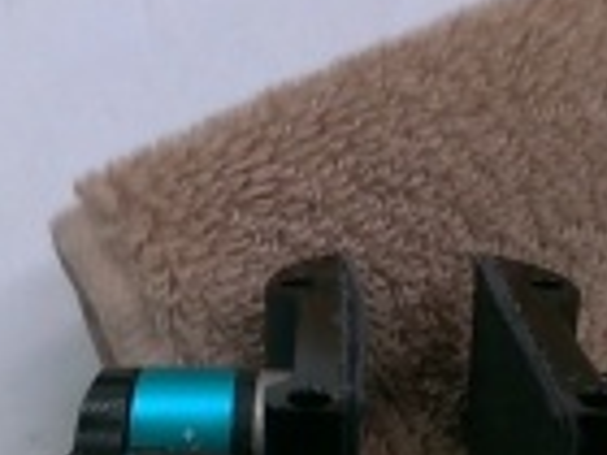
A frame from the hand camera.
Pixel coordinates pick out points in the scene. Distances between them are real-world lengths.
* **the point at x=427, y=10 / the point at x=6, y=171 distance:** 0.076 m
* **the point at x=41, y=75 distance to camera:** 0.157 m
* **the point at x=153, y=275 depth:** 0.099 m
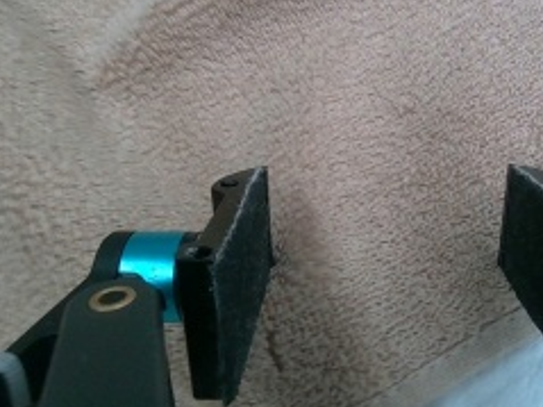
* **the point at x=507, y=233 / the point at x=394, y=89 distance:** 0.046 m
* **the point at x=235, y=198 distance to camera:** 0.085 m
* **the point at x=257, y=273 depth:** 0.089 m
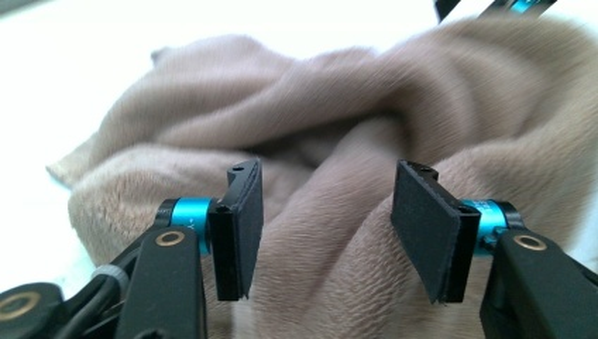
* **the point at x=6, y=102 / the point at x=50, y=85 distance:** 0.035 m
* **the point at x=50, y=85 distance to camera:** 0.280 m
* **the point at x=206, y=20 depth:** 0.365 m
